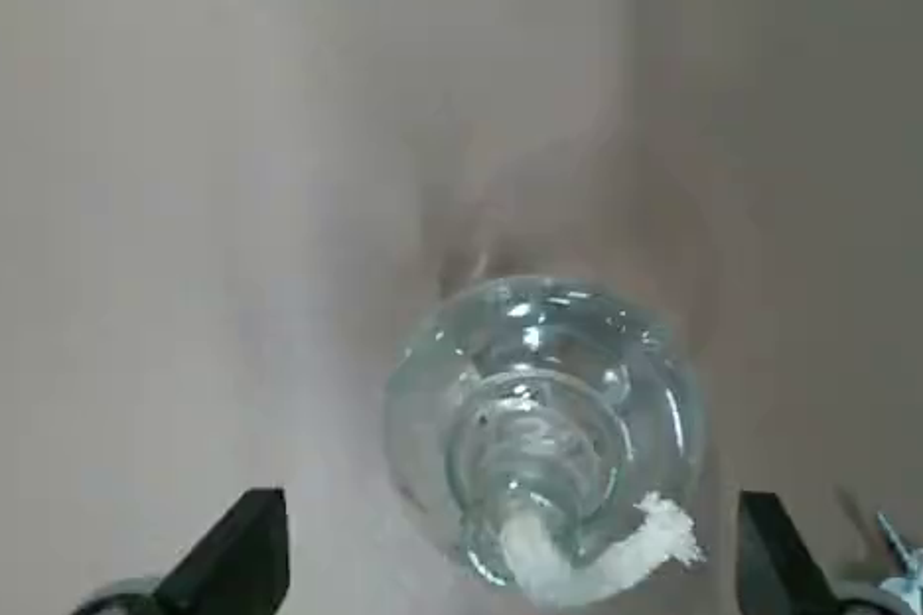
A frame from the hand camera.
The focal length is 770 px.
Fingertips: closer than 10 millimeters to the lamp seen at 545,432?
Nope
